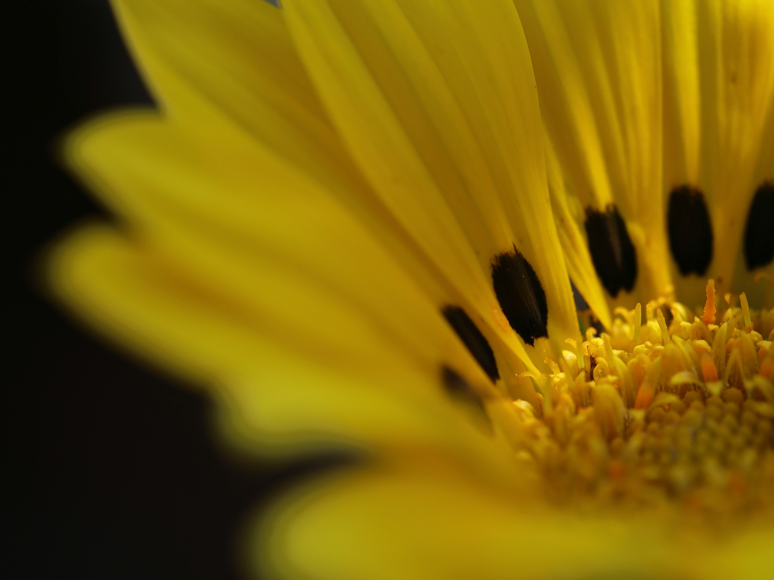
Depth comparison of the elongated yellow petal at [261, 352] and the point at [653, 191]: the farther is the point at [653, 191].
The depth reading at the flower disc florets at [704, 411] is 11 cm.
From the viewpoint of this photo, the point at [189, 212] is 8 cm away.
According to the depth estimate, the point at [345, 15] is 11 cm from the camera.
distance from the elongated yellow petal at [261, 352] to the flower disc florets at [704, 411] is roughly 4 cm
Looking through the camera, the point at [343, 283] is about 9 cm away.
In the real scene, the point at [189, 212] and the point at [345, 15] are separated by 3 cm, point to point.
